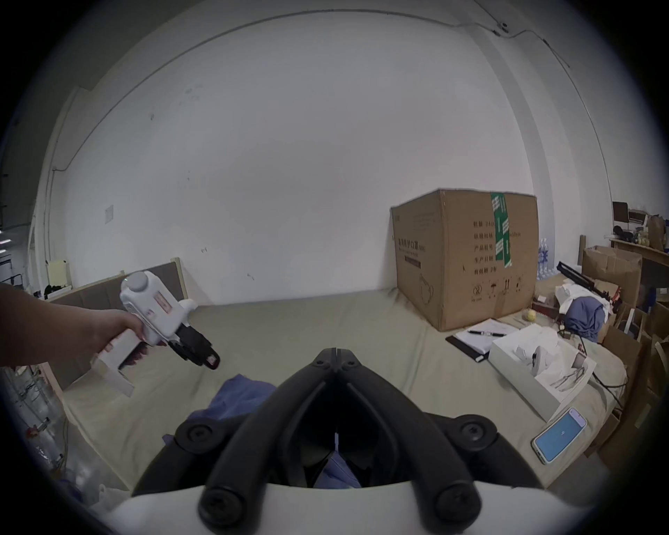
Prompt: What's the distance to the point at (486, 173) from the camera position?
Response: The point at (486, 173) appears at a camera distance of 1070mm.

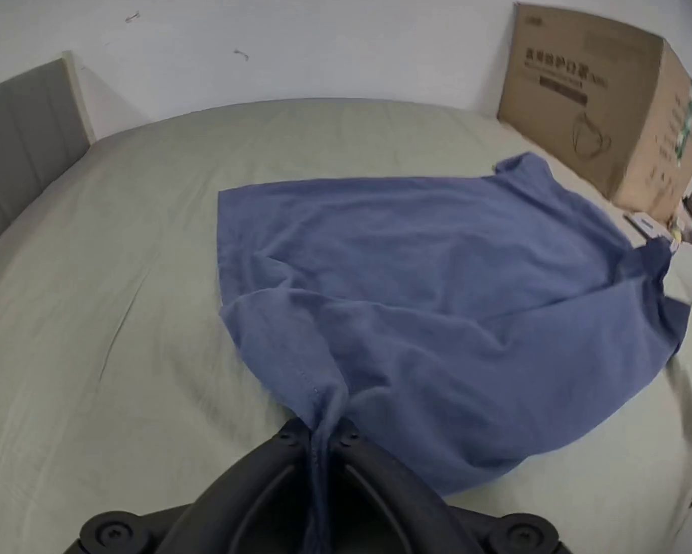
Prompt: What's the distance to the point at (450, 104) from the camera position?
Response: The point at (450, 104) appears at a camera distance of 889mm.

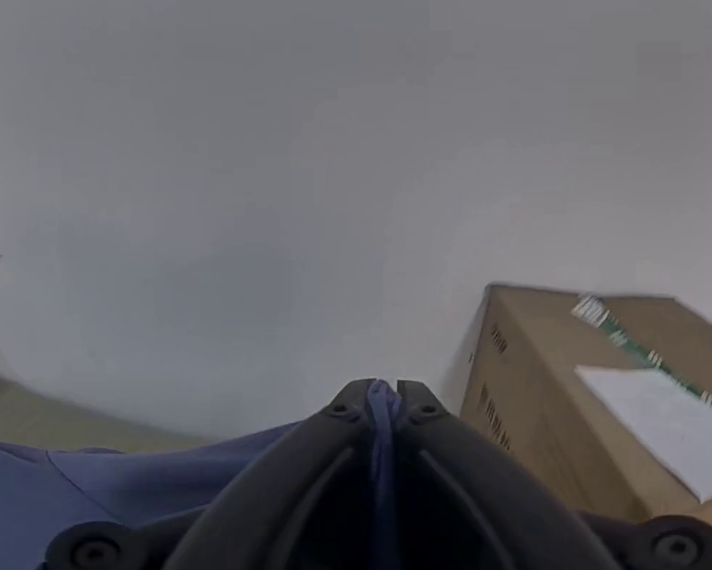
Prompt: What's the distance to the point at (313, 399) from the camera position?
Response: The point at (313, 399) appears at a camera distance of 956mm.

